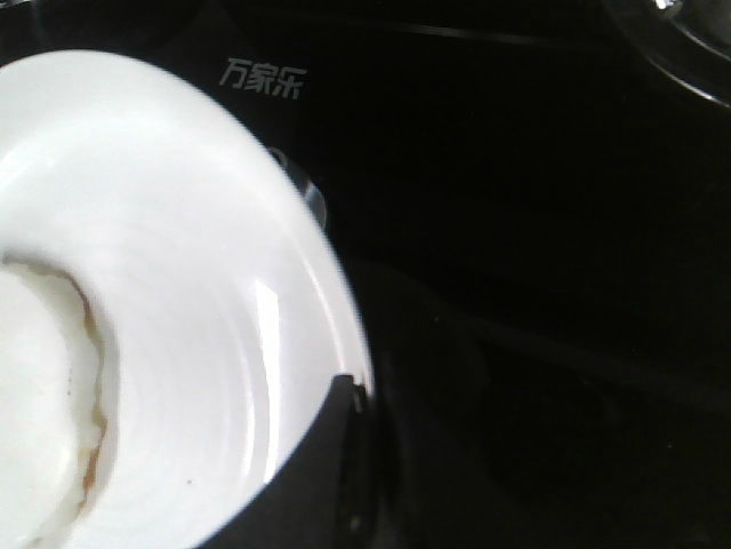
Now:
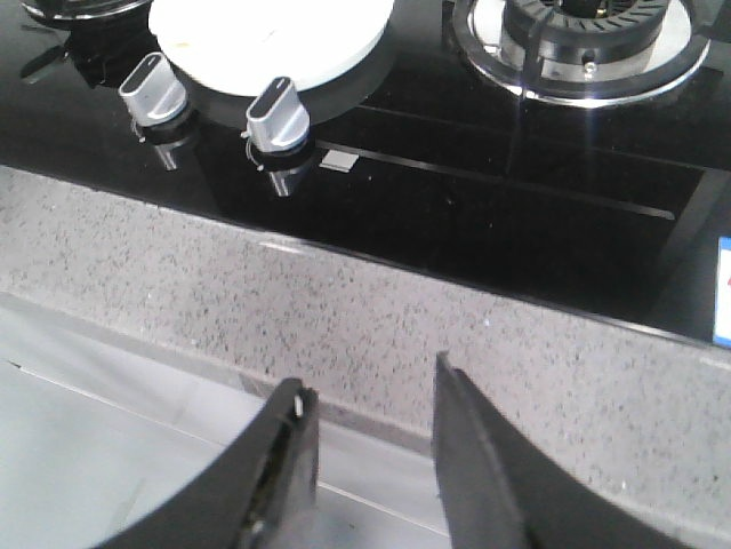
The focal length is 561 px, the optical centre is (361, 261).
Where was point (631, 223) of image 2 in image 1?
out of view
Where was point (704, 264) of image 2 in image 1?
out of view
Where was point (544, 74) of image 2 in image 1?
out of view
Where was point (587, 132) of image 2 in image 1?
out of view
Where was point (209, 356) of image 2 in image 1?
out of view
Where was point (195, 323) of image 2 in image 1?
out of view
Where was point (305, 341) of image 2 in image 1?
out of view
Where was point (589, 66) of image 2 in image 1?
out of view
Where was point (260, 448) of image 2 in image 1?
on the gripper
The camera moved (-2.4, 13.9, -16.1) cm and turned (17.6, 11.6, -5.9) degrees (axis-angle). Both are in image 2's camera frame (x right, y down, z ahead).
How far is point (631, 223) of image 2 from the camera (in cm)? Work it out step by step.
In image 1: out of view, so can't triangulate
Estimated depth ≈ 31.9 cm
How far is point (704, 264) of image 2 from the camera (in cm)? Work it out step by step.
In image 1: out of view, so can't triangulate
Estimated depth ≈ 30.1 cm
